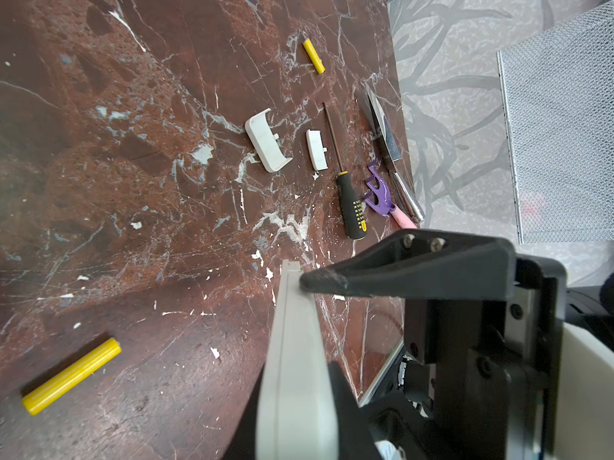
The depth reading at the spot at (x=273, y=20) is 30.6 cm.
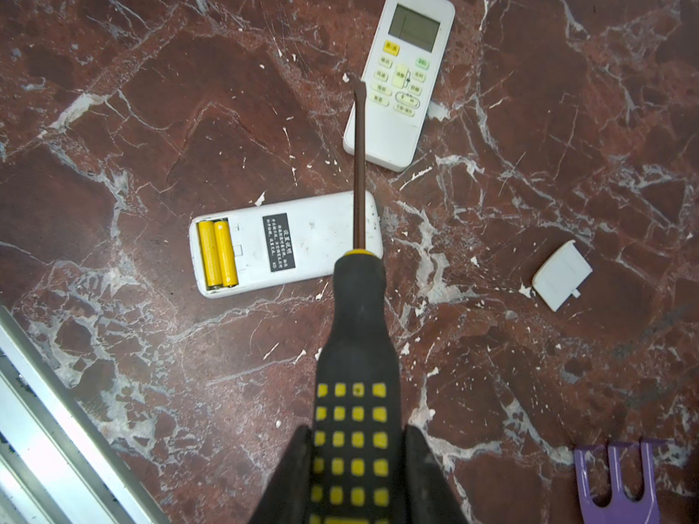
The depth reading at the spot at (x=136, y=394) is 22.6 cm.
